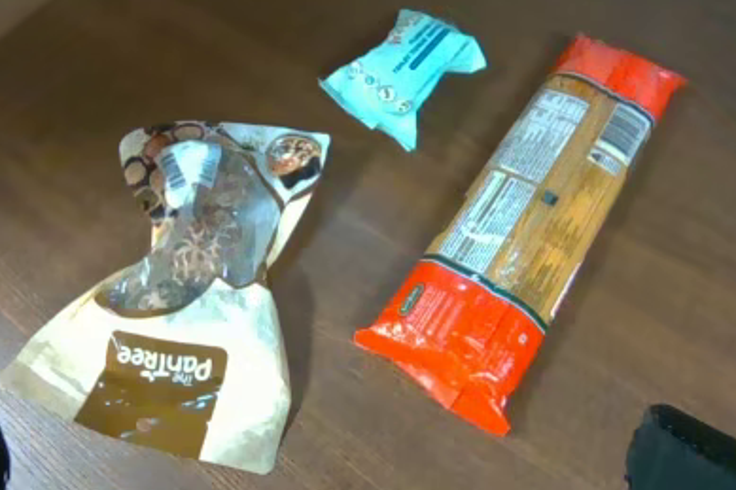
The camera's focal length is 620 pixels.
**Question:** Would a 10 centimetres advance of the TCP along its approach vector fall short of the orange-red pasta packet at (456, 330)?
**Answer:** yes

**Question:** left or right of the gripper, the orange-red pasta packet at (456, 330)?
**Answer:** right

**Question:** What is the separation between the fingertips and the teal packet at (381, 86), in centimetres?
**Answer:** 36 centimetres

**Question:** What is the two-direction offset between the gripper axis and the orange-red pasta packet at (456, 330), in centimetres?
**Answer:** right: 7 centimetres, down: 13 centimetres

